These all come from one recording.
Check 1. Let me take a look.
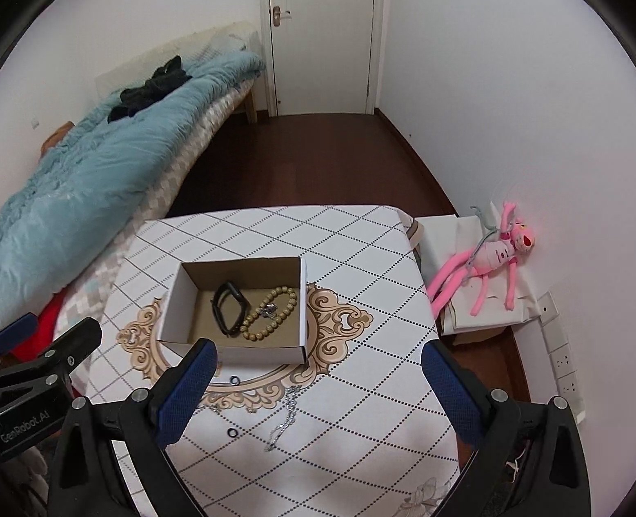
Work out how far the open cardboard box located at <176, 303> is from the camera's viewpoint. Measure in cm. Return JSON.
{"value_cm": 29.0}
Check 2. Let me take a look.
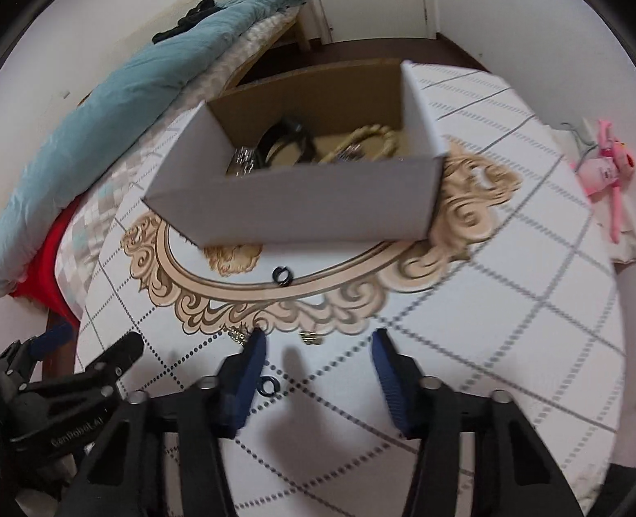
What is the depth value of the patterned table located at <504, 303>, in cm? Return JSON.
{"value_cm": 11.9}
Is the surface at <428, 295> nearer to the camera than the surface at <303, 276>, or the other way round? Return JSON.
{"value": "surface at <428, 295>"}
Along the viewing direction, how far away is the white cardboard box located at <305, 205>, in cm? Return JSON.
{"value_cm": 13.0}
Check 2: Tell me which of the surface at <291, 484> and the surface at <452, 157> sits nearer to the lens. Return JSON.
{"value": "surface at <291, 484>"}
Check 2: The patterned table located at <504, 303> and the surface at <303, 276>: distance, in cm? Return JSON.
{"value_cm": 12.8}
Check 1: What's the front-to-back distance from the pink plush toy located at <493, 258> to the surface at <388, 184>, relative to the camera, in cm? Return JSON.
{"value_cm": 64.8}
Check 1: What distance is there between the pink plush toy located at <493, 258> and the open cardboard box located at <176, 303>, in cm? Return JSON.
{"value_cm": 78.8}
